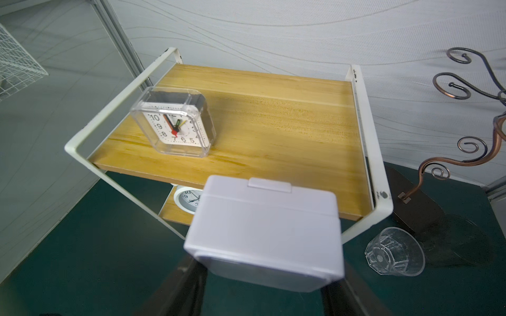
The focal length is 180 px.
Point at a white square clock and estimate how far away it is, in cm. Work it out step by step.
Location: (264, 233)
Opposite edges: (193, 217), (342, 247)
Apparent span = √((342 − 193)² + (247 − 217)²) = 152 px
Real span ≈ 6.1 cm
Depth = focal length × real span / apparent span = 180 × 6.1 / 152 = 7.2 cm
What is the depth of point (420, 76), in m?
0.39
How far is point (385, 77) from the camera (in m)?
0.41
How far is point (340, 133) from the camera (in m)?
0.21
